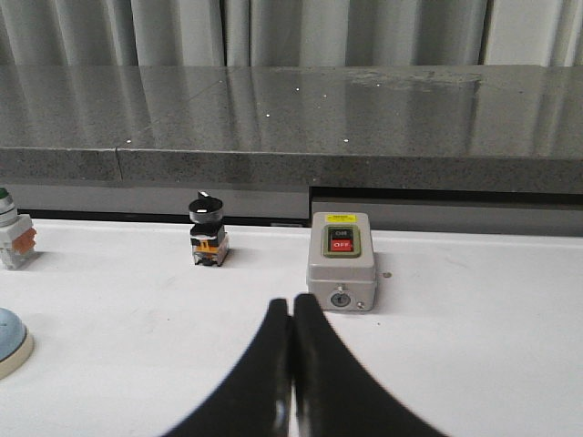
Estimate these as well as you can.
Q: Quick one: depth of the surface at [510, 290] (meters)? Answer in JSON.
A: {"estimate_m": 0.42}
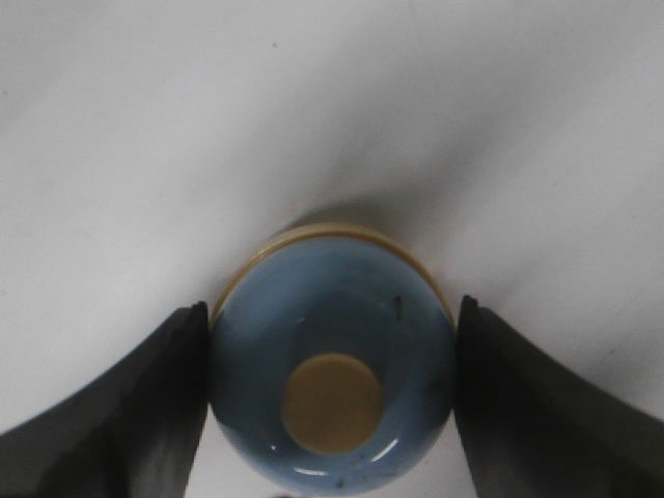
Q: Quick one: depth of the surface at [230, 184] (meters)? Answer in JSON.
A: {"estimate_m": 0.16}
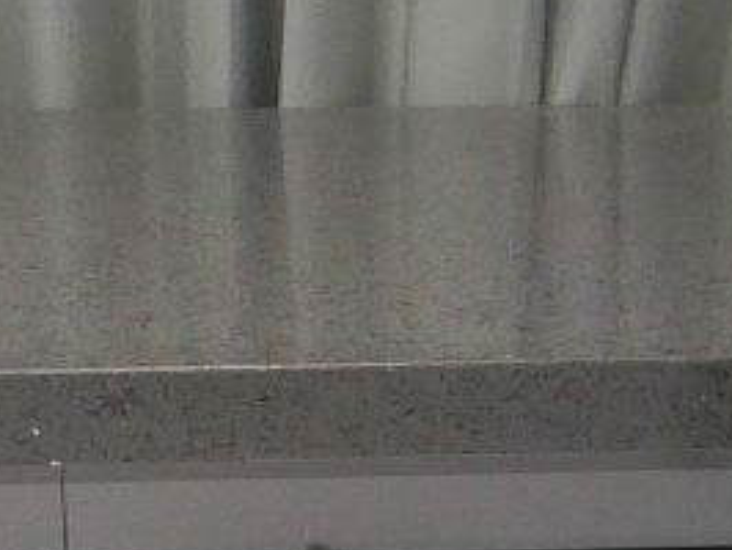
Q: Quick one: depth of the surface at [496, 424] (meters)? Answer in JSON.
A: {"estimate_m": 0.52}
